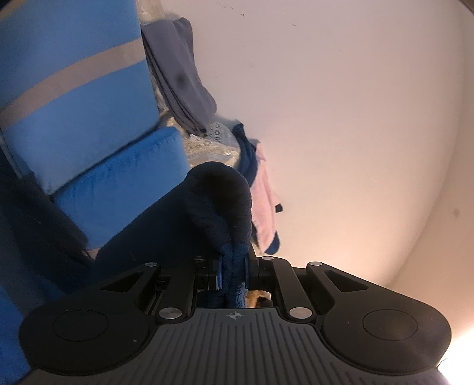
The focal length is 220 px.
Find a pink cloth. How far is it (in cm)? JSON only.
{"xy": [264, 198], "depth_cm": 65.6}
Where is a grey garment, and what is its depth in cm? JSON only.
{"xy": [166, 39], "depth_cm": 39.3}
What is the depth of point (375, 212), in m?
1.077
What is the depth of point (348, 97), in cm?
68.6
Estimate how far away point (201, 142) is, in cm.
51.5
